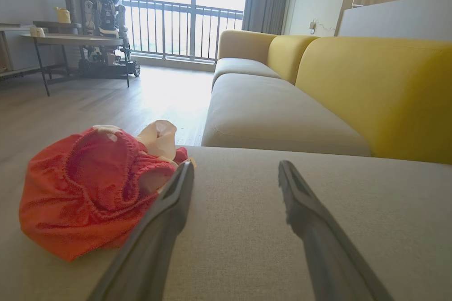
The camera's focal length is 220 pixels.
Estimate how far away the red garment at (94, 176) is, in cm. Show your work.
Physical size ≈ 14.6 cm
Edges: (44, 247), (126, 133)
Size in pixels = √((126 − 44)² + (247 − 133)²) = 140 px
Depth = focal length × physical size / size in pixels = 220 × 14.6 / 140 = 22.9 cm
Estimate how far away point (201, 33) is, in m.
3.744
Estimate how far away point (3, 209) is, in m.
0.765
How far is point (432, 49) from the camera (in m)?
0.634
